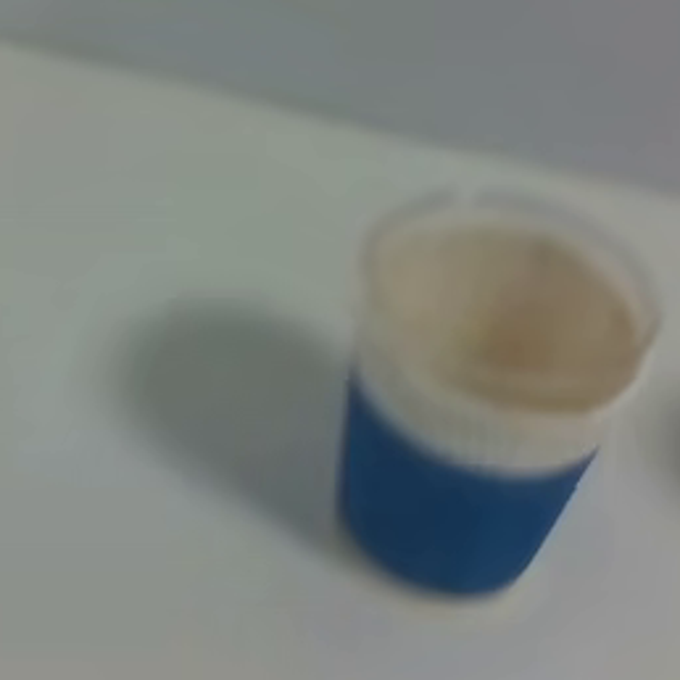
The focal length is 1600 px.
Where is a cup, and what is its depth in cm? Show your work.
Pixel: (510, 317)
Edge pixels: (352, 381), (616, 408)
Apparent size = sqrt((616 - 352)**2 + (408 - 381)**2) = 265 px
Actual size ~ 6.2 cm
Distance = focal length * actual size / apparent size = 1600 * 6.2 / 265 = 37.4 cm
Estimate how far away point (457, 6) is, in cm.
56.8
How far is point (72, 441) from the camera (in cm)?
45.1
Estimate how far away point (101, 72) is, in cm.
62.2
